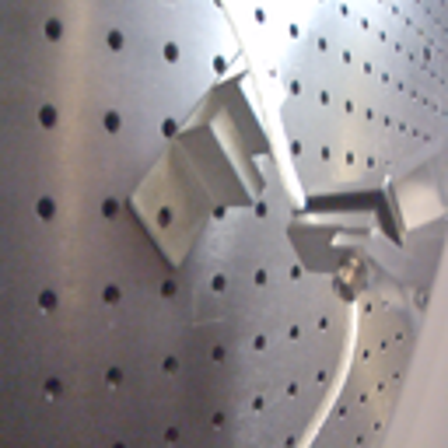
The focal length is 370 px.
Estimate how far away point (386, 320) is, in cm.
25.8
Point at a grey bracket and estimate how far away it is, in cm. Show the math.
Position in the image: (208, 162)
Opposite edges: (172, 138), (251, 202)
Apparent size = sqrt((251 - 172)**2 + (202 - 138)**2) = 102 px
Real size ~ 3.8 cm
Depth = focal length * real size / apparent size = 370 * 3.8 / 102 = 13.8 cm
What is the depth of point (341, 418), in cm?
22.8
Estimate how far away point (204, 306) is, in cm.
16.3
